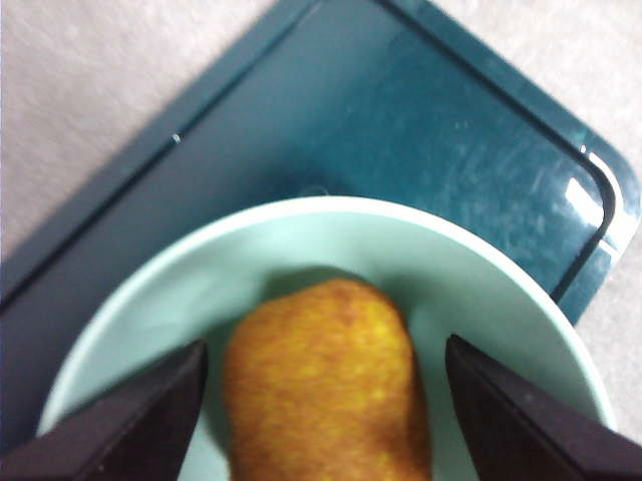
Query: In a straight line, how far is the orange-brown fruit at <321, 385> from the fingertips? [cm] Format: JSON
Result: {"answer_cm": 1.7}
